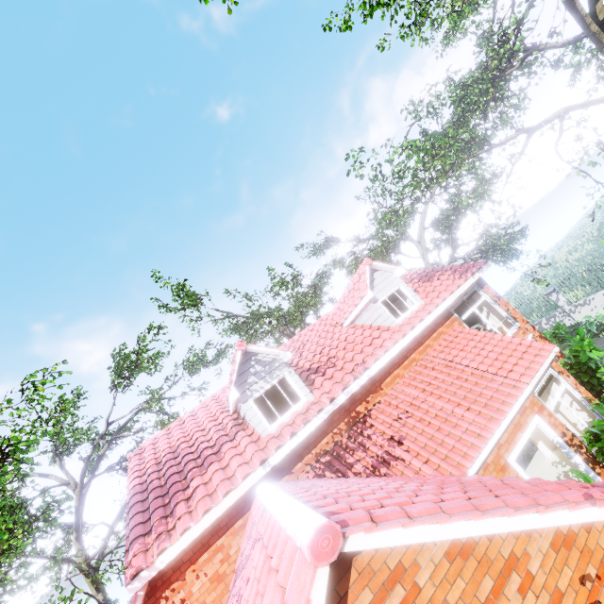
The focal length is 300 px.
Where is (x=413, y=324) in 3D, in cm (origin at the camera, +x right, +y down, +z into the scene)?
(404, 80, 1091)

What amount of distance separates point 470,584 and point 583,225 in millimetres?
62612

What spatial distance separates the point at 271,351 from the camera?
9.56m

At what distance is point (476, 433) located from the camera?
7.73 meters

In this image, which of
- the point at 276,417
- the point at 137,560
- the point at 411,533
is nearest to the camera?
the point at 411,533

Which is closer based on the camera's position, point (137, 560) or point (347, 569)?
point (347, 569)

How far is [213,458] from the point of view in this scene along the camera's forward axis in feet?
29.0

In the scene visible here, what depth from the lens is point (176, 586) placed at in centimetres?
688

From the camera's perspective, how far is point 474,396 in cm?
866

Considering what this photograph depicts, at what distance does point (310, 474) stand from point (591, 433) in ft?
24.4

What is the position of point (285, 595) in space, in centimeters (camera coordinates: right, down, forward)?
(-15, 263, 271)

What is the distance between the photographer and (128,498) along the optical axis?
357 inches

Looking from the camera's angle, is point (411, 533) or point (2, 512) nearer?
point (411, 533)

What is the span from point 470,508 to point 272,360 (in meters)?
7.16

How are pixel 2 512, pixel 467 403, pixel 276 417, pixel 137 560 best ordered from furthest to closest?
pixel 276 417 > pixel 2 512 > pixel 467 403 > pixel 137 560

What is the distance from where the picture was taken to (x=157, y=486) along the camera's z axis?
29.0 ft

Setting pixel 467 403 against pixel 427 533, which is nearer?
pixel 427 533

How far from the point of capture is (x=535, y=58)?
25.2 feet

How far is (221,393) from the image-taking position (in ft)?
42.9

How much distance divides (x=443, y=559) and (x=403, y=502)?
23.8 inches

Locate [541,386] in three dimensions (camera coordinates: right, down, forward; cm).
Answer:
(706, 249, 891)

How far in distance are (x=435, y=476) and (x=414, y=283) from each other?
9.09 meters

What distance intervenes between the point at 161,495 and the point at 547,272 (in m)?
39.6
